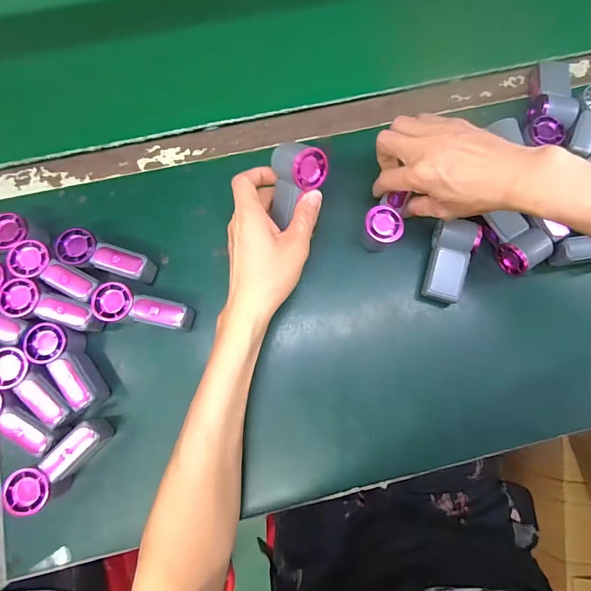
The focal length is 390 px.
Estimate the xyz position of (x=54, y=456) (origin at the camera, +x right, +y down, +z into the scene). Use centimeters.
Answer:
(-22.5, 15.0, 37.9)

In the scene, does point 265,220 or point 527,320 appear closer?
point 265,220

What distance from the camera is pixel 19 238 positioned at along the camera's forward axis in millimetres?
411

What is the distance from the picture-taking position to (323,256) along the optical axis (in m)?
0.449

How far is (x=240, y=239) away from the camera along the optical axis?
359 mm

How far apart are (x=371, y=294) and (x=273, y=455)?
0.668 feet

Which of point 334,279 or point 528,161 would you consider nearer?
point 528,161

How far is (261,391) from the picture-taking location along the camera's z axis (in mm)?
424

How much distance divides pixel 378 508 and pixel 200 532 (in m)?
0.248

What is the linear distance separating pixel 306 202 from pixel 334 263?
98 mm

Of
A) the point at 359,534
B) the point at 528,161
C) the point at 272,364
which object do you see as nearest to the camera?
the point at 528,161

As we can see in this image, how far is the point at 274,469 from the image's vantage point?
1.365 ft

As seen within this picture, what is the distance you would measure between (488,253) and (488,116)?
0.597 feet

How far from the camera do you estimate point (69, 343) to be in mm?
397

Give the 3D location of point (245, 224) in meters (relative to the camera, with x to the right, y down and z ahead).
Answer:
(-0.045, -0.066, 0.356)

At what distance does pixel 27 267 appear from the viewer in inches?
15.82

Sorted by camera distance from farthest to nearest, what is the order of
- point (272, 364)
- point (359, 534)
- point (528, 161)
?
point (359, 534)
point (272, 364)
point (528, 161)

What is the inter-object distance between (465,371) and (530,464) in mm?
478

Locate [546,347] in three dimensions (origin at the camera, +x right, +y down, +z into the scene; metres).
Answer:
(0.293, 0.060, 0.448)

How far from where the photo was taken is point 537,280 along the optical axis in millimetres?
454

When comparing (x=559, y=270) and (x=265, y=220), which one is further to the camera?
(x=559, y=270)

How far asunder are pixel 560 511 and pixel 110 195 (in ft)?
2.962

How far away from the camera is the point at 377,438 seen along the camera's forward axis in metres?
0.413
